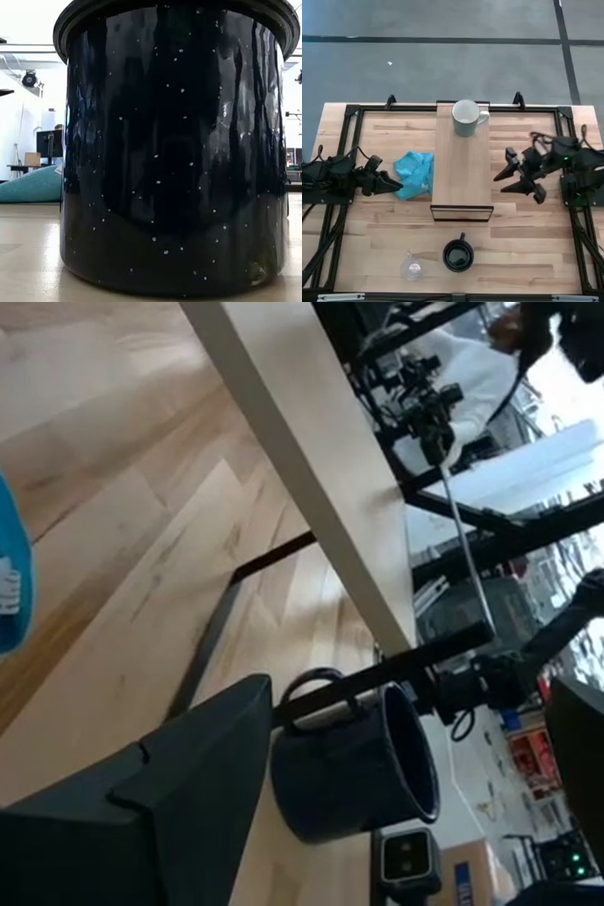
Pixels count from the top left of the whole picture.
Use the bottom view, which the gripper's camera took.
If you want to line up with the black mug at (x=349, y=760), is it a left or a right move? left
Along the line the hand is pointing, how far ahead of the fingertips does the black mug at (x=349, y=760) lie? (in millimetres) about 209 millimetres
